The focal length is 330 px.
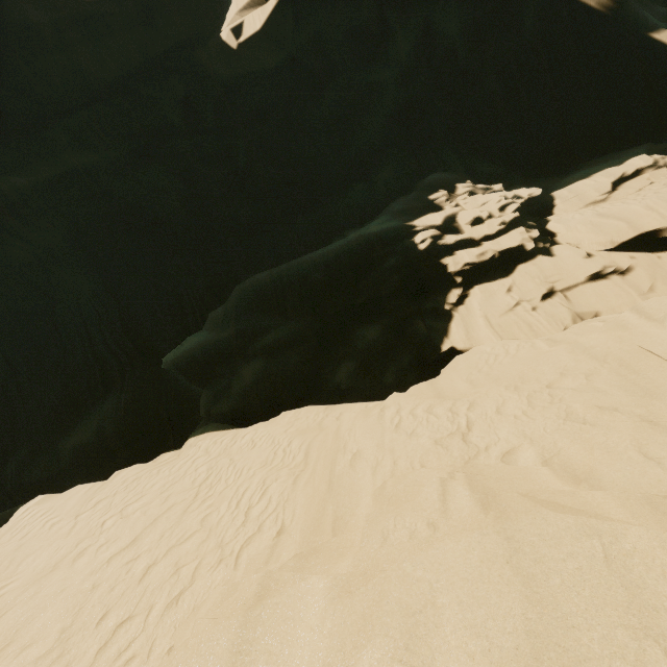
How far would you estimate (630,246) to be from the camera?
1273 centimetres

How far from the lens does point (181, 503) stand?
7.95 m

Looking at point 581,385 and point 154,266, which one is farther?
point 154,266

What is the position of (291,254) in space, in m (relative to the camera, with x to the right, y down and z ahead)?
(-2.38, -4.44, 18.83)

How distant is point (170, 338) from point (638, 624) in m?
21.9

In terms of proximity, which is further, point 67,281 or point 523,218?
point 67,281

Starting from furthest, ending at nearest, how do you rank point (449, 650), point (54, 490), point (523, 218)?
point (54, 490)
point (523, 218)
point (449, 650)

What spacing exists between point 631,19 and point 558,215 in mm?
10653

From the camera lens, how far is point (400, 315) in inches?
576

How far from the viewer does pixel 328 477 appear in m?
5.89

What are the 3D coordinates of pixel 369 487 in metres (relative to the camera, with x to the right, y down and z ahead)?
(0.55, 2.37, 5.14)

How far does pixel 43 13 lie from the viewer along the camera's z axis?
17844mm

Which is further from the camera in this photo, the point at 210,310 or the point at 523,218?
the point at 210,310

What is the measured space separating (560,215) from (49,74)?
26.7 meters

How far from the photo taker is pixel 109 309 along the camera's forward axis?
826 inches

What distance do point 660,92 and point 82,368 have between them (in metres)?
35.1

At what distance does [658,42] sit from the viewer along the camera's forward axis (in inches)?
629

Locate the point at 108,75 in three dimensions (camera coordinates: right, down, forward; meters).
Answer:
(-12.83, -14.73, 19.05)

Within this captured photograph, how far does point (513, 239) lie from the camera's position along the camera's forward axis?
536 inches

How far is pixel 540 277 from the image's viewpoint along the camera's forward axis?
12.8 meters

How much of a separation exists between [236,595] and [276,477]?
3526mm

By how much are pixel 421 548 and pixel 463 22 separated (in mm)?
23911

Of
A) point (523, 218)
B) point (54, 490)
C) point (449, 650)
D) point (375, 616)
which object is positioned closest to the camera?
point (449, 650)
